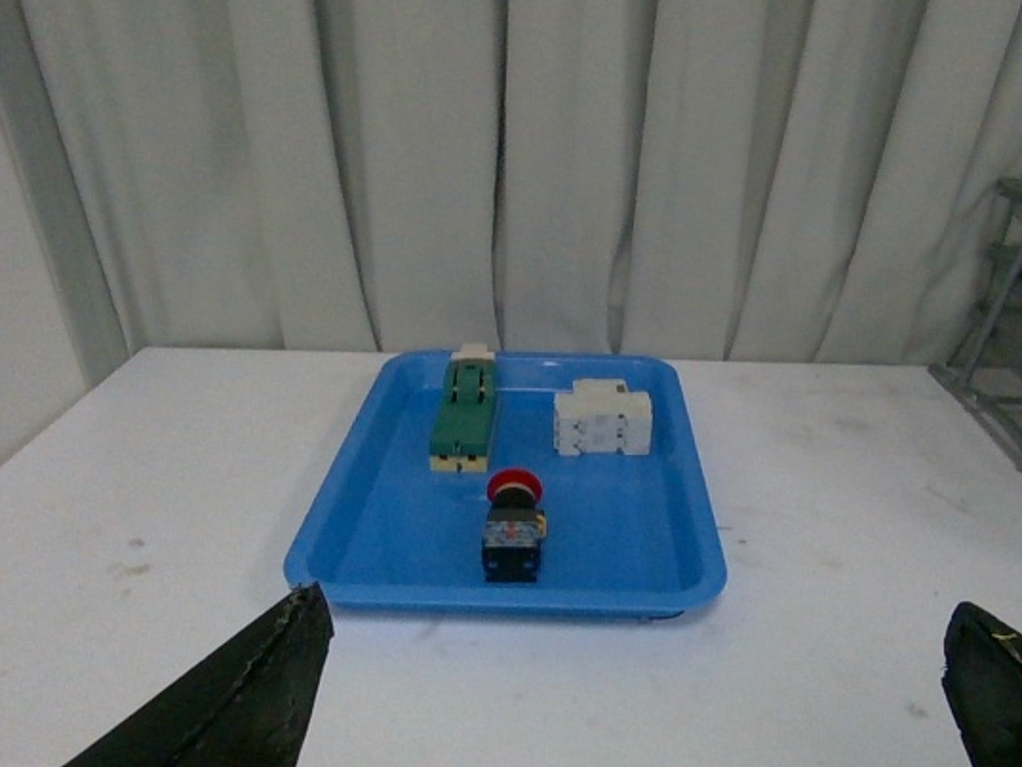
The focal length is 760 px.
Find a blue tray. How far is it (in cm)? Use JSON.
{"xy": [632, 560], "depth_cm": 50.6}
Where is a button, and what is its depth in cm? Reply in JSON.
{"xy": [512, 524], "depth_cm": 47.8}
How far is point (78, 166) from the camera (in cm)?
66.4
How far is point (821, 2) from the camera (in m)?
0.572
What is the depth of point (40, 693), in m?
0.413
